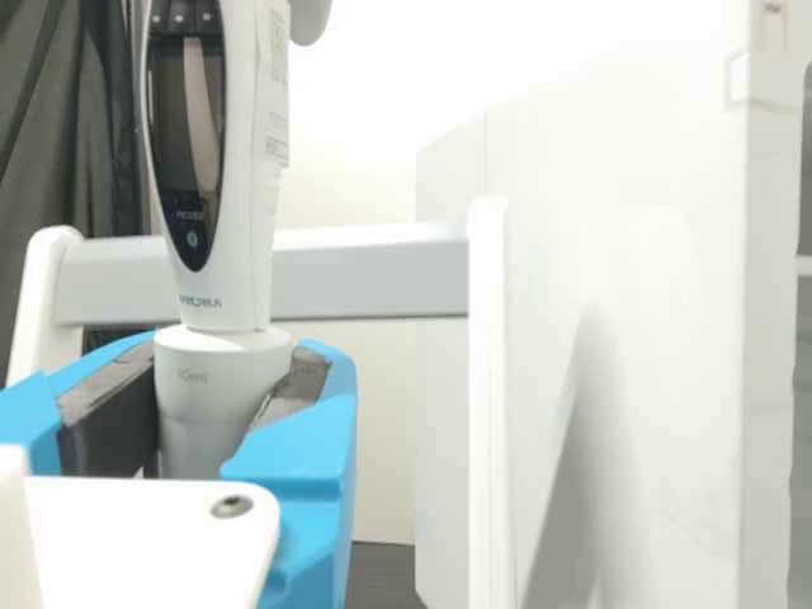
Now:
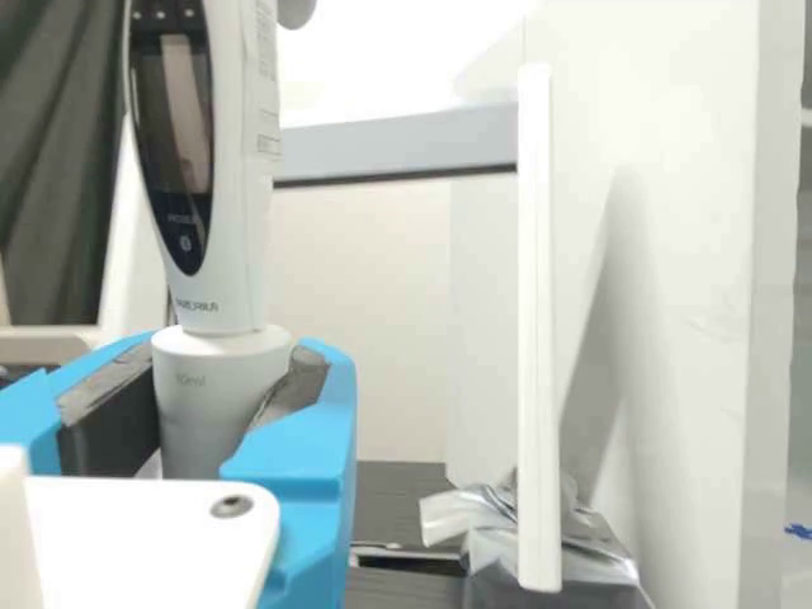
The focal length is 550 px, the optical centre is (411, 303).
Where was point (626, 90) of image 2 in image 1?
[594, 220]
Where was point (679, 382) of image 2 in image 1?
[659, 582]
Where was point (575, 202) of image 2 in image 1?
[542, 328]
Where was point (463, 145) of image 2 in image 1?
[406, 288]
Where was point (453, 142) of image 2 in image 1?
[395, 285]
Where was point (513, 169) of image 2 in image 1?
[463, 318]
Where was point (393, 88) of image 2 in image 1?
[370, 130]
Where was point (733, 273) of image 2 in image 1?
[720, 475]
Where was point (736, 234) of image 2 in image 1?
[723, 428]
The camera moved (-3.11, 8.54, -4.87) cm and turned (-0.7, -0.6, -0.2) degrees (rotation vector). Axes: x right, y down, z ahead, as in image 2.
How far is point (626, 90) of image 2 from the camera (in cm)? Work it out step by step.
Same point in image 1: (594, 220)
Lens distortion: small
With the camera's turn undone = (594, 220) rotated by (0.7, 0.6, 0.2) degrees = (601, 213)
Disparity in y = 213 - 90 = 123 px
Pixels from centre = 213 - 303 = -90 px
Depth = (focal length * move down - pixels from centre * move ahead) / disparity = (550 * 8.54 - (-90) * (-4.87)) / 123 = (4697 - 438.3) / 123 = 4258.7 / 123 = 34.6 cm
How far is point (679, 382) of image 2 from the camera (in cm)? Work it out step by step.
Same point in image 1: (659, 582)
Lens distortion: small
With the camera's turn undone = (659, 582) rotated by (0.7, 0.6, 0.2) degrees = (663, 576)
Disparity in y = 576 - 382 = 194 px
Pixels from centre = 576 - 303 = 273 px
Depth = (focal length * move down - pixels from centre * move ahead) / disparity = (550 * 8.54 - 273 * (-4.87)) / 194 = (4697 - (-1329.51)) / 194 = 6026.51 / 194 = 31.1 cm
